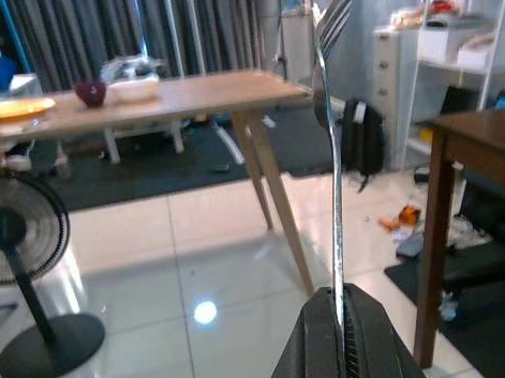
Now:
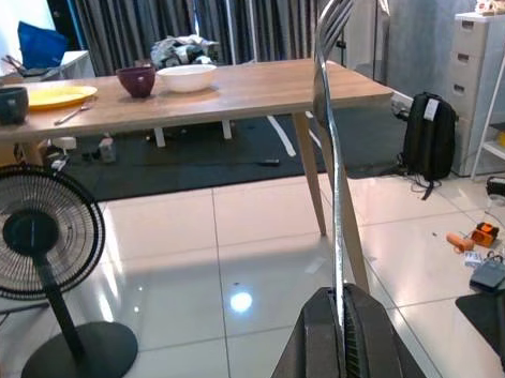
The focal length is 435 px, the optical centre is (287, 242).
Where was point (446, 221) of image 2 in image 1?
[378, 207]
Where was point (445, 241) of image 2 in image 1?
[376, 224]
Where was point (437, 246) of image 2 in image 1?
[370, 228]
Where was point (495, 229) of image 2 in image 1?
[418, 211]
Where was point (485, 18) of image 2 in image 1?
[397, 32]
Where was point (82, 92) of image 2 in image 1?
[42, 105]
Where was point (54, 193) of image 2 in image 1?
[21, 193]
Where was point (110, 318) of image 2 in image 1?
[78, 310]
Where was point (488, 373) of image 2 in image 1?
[407, 322]
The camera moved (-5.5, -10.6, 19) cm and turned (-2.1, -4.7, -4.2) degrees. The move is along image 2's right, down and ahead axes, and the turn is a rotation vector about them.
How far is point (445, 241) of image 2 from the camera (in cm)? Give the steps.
Same point in image 1: (376, 224)
Lens distortion: small
With the camera's turn undone = (376, 224) rotated by (2.1, 4.7, 4.2) degrees = (416, 216)
Disparity in x = 416 - 445 = -29 px
Pixels from centre = 416 - 287 = 129 px
Depth = (focal length · move right - pixels from centre · move ahead) / disparity = (435 · (-5.5) - 129 · 19) / (-29) = (-2392.5 - 2451) / (-29) = -4843.5 / (-29) = 167.0 cm
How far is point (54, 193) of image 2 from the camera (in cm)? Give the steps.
Same point in image 1: (21, 193)
Lens distortion: small
With the camera's turn undone = (21, 193) rotated by (2.1, 4.7, 4.2) degrees = (71, 162)
Disparity in y = 162 - 193 = -31 px
Pixels from centre = 162 - 242 = -80 px
Depth = (focal length · move down - pixels from centre · move ahead) / disparity = (435 · (-10.6) - (-80) · 19) / (-31) = (-4611 - (-1520)) / (-31) = -3091 / (-31) = 99.7 cm
